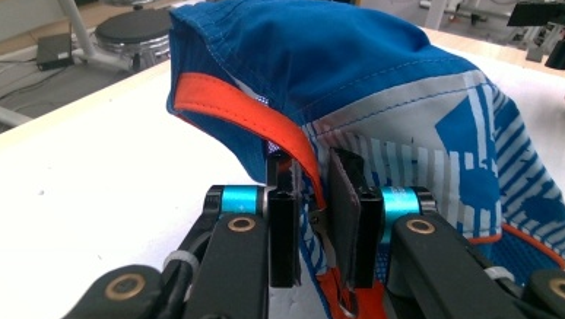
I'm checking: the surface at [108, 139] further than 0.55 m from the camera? No
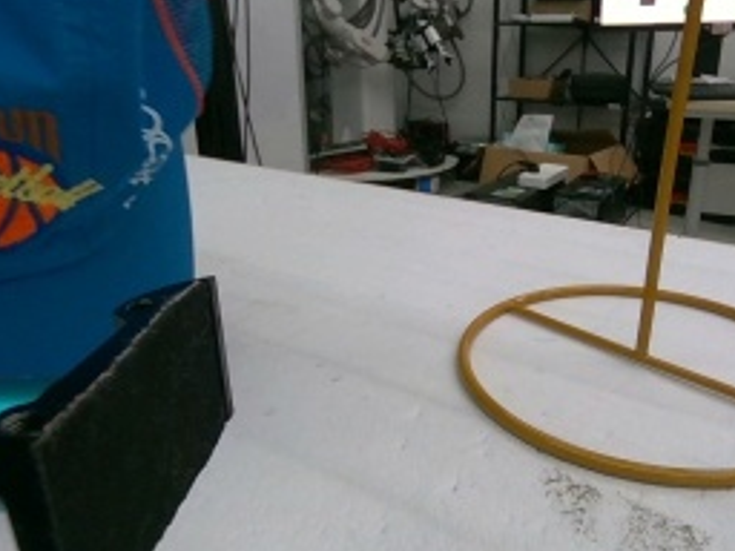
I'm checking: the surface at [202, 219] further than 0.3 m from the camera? Yes
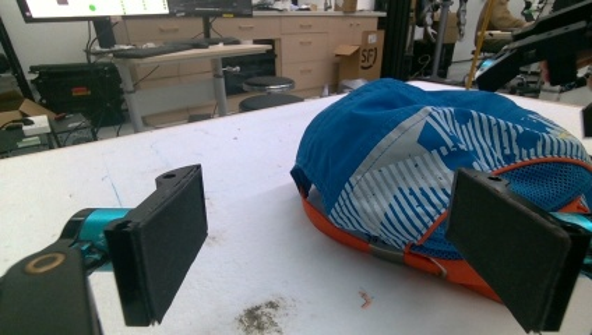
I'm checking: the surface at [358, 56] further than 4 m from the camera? No
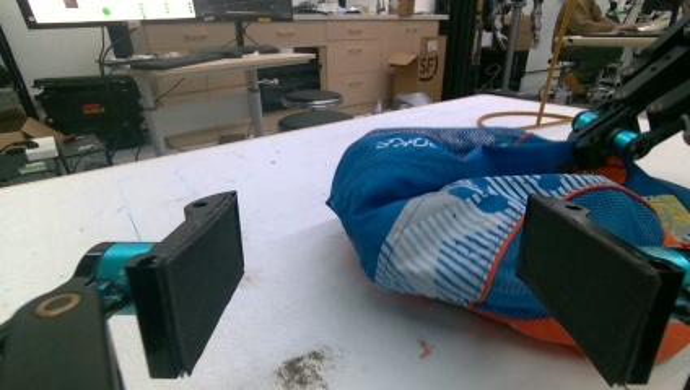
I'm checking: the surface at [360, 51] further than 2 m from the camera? Yes
